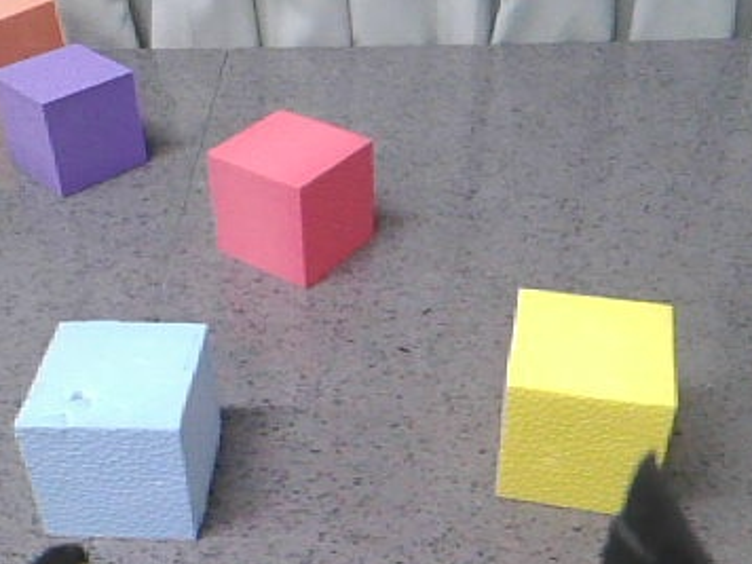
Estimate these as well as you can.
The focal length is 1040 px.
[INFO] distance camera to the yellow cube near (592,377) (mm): 378
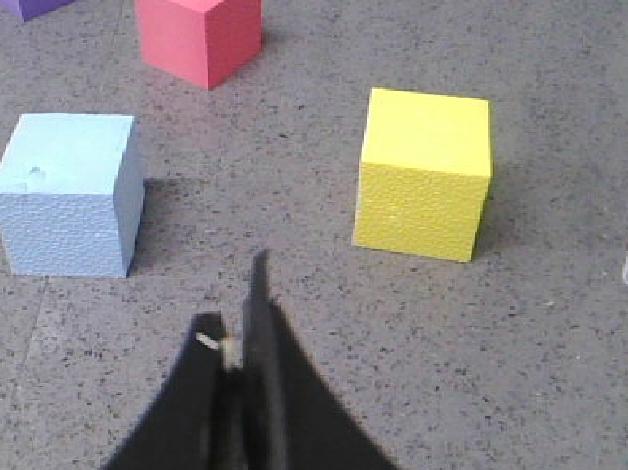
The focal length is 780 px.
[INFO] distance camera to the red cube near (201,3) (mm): 494
